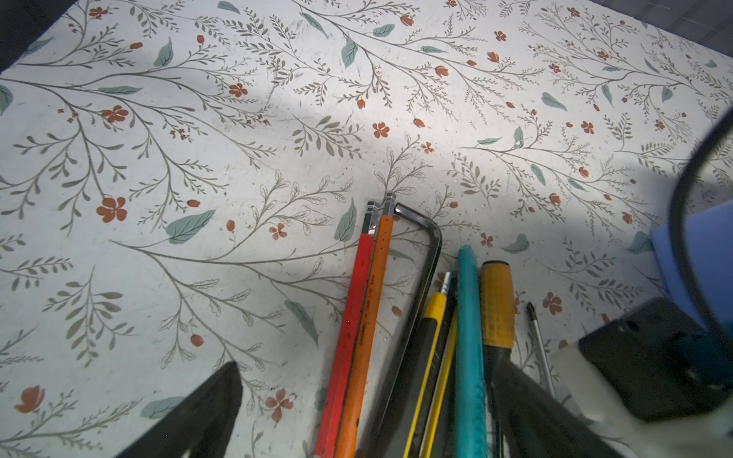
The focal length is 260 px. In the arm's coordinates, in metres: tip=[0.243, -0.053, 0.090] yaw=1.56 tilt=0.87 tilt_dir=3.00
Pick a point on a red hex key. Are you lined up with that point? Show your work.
Red hex key: at (348, 317)
Where the gripper would land if it went straight down: (346, 363)
Error right in the image: about 0.001 m
Error up in the image: about 0.025 m
Image right, in the arm's axes = (cos(yaw), sin(yaw)) = (cos(1.56), sin(1.56)) = (0.011, 1.000)
Image up, in the arm's axes = (-sin(yaw), cos(yaw)) = (-1.000, 0.011)
Move = error right * image right + error up * image up = 0.001 * (0.011, 1.000) + 0.025 * (-1.000, 0.011) = (-0.025, 0.001) m
Goal = tip + move = (0.243, -0.053) + (-0.025, 0.001) = (0.218, -0.052) m
Length of the move = sqrt((-0.025)^2 + 0.001^2) = 0.025 m
Lined up (within 0.02 m)? 0.025 >= 0.02, so no
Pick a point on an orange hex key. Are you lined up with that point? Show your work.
Orange hex key: at (371, 302)
Where the gripper would land if it went straight down: (346, 363)
Error right in the image: about 0.016 m
Error up in the image: about 0.034 m
Image right, in the arm's axes = (cos(yaw), sin(yaw)) = (cos(1.56), sin(1.56)) = (0.011, 1.000)
Image up, in the arm's axes = (-sin(yaw), cos(yaw)) = (-1.000, 0.011)
Move = error right * image right + error up * image up = 0.016 * (0.011, 1.000) + 0.034 * (-1.000, 0.011) = (-0.034, 0.016) m
Goal = tip + move = (0.243, -0.053) + (-0.034, 0.016) = (0.209, -0.037) m
Length of the move = sqrt((-0.034)^2 + 0.016^2) = 0.038 m
Lined up (within 0.02 m)? 0.038 >= 0.02, so no
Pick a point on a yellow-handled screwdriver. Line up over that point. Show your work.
Yellow-handled screwdriver: at (495, 306)
Where the gripper would land if it went straight down: (346, 363)
Error right in the image: about 0.103 m
Error up in the image: about 0.032 m
Image right, in the arm's axes = (cos(yaw), sin(yaw)) = (cos(1.56), sin(1.56)) = (0.011, 1.000)
Image up, in the arm's axes = (-sin(yaw), cos(yaw)) = (-1.000, 0.011)
Move = error right * image right + error up * image up = 0.103 * (0.011, 1.000) + 0.032 * (-1.000, 0.011) = (-0.031, 0.103) m
Goal = tip + move = (0.243, -0.053) + (-0.031, 0.103) = (0.212, 0.050) m
Length of the move = sqrt((-0.031)^2 + 0.103^2) = 0.108 m
Already lined up (within 0.02 m)? 0.108 >= 0.02, so no
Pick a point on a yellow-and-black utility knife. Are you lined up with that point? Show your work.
Yellow-and-black utility knife: at (430, 325)
Where the gripper would land if it went straight down: (346, 363)
Error right in the image: about 0.055 m
Error up in the image: about 0.021 m
Image right, in the arm's axes = (cos(yaw), sin(yaw)) = (cos(1.56), sin(1.56)) = (0.011, 1.000)
Image up, in the arm's axes = (-sin(yaw), cos(yaw)) = (-1.000, 0.011)
Move = error right * image right + error up * image up = 0.055 * (0.011, 1.000) + 0.021 * (-1.000, 0.011) = (-0.020, 0.055) m
Goal = tip + move = (0.243, -0.053) + (-0.020, 0.055) = (0.223, 0.002) m
Length of the move = sqrt((-0.020)^2 + 0.055^2) = 0.059 m
Lined up (within 0.02 m)? 0.059 >= 0.02, so no
